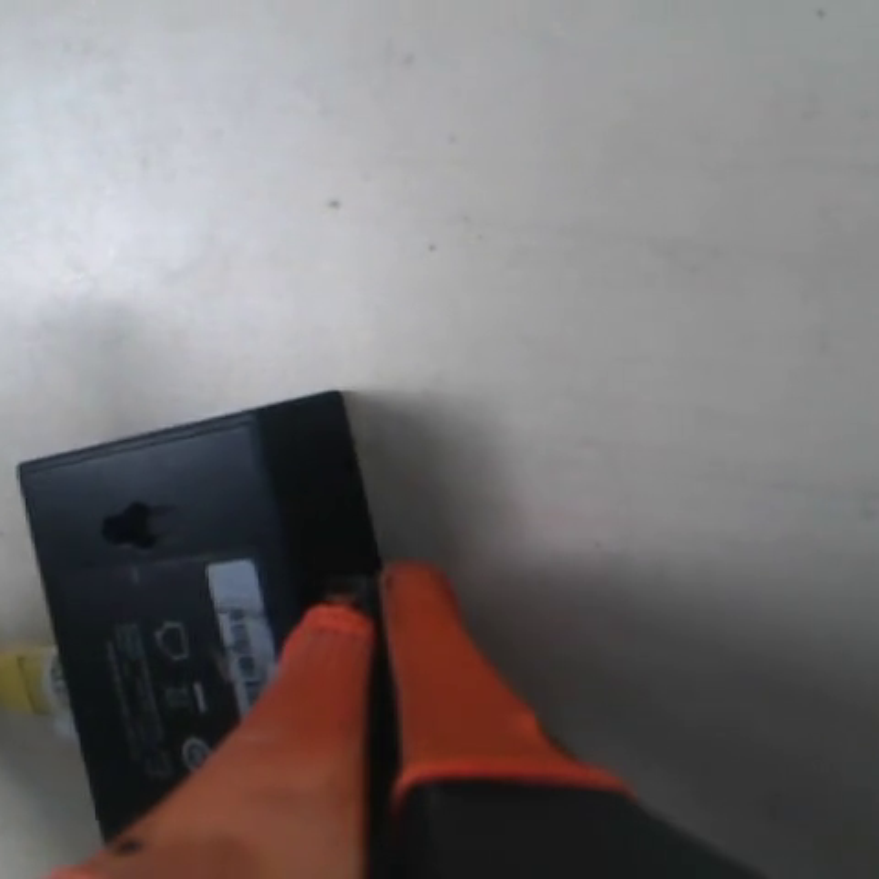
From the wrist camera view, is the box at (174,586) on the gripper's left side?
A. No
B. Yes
B. Yes
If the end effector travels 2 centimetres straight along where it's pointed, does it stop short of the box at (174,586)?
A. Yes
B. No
B. No
